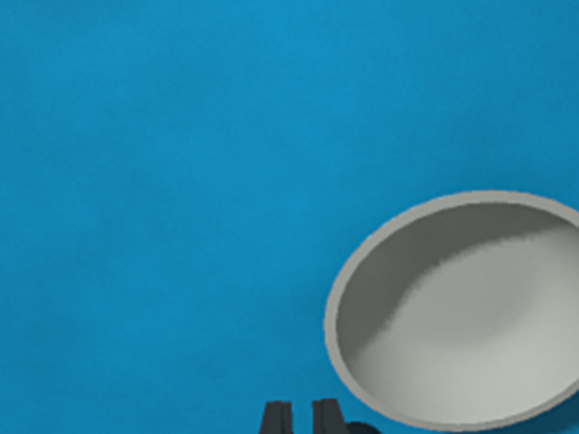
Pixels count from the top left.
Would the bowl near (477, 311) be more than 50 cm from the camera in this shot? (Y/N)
N
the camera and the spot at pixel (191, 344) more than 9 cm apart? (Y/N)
Y
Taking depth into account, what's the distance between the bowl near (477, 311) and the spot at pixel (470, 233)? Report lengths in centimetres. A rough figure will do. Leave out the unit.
3
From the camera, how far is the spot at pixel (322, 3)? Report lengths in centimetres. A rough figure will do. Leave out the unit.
16
